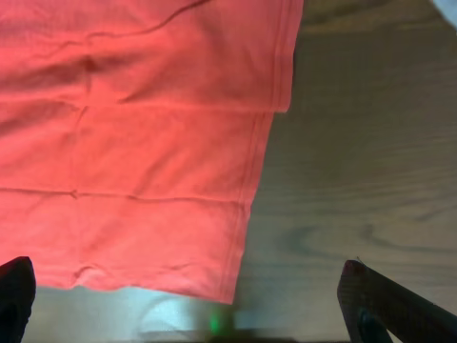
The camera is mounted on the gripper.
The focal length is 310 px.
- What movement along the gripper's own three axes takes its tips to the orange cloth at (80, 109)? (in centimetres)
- Reaching the orange cloth at (80, 109) means the fingers travel 9 centimeters left, 1 centimeter up and 17 centimeters forward.
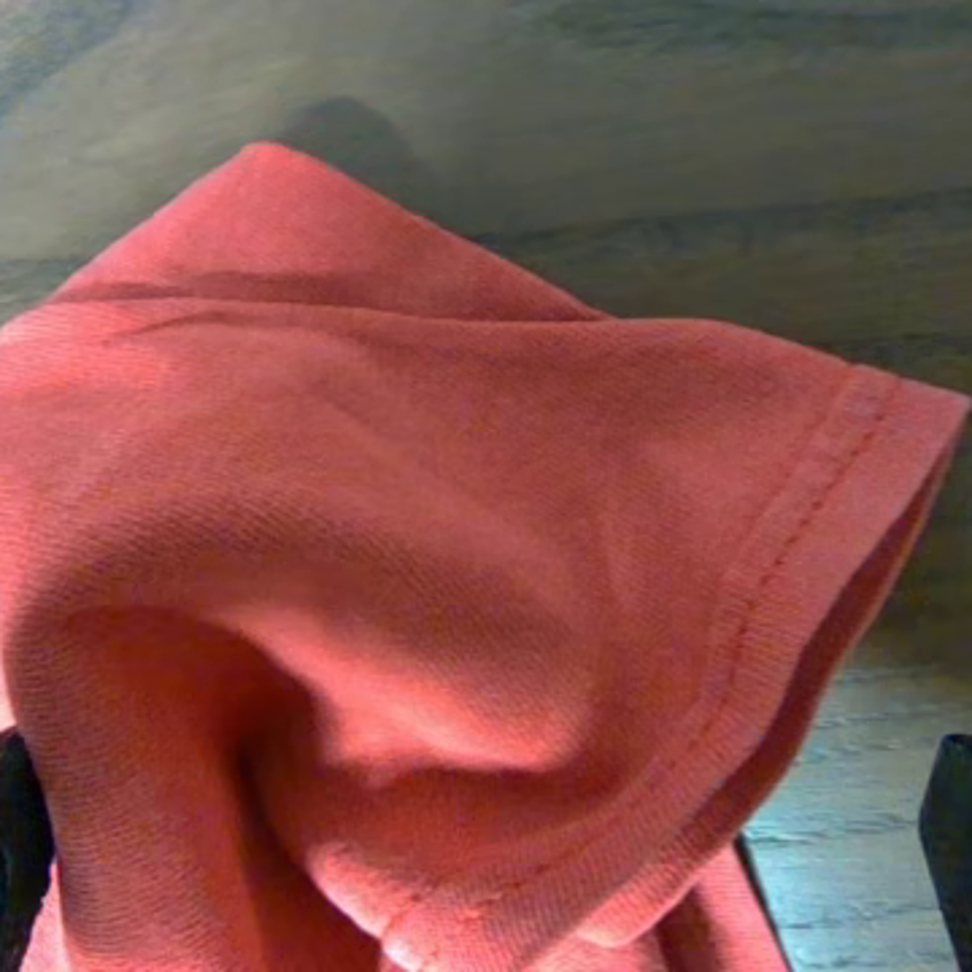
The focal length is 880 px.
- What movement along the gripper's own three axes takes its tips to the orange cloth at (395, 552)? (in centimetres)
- Reaching the orange cloth at (395, 552) means the fingers travel 1 centimeter left, 2 centimeters up and 1 centimeter forward.
